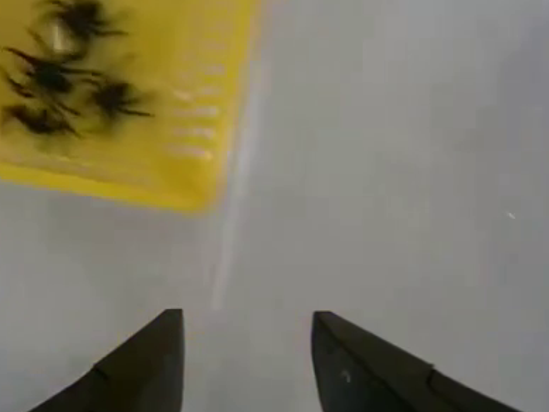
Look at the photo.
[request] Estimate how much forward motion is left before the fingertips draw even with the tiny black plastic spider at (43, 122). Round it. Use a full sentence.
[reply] The forward distance from the fingertips along the approach axis to the tiny black plastic spider at (43, 122) is 8 centimetres.
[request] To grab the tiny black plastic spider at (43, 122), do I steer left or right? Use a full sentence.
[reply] To line up with the tiny black plastic spider at (43, 122), the gripper must shift left.
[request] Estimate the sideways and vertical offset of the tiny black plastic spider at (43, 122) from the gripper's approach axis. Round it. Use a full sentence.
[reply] Move the gripper 7 centimetres to the left and 4 centimetres up.
